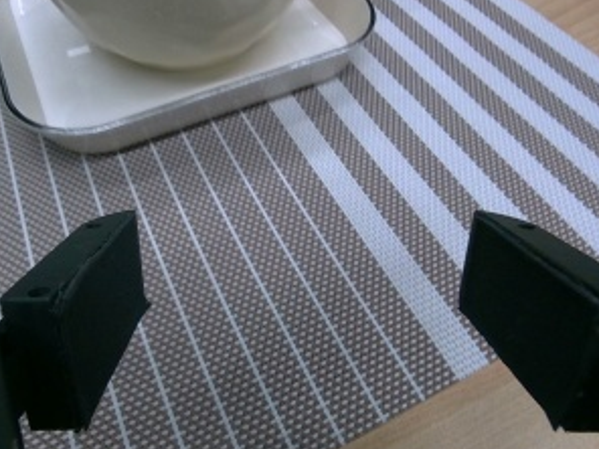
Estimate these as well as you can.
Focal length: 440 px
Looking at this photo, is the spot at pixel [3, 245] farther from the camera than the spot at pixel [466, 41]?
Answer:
Nope.
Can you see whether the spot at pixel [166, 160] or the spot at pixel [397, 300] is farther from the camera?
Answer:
The spot at pixel [166, 160].
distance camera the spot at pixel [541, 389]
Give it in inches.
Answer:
Approx. 3.2 in.
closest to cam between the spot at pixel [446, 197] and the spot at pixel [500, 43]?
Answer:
The spot at pixel [446, 197].
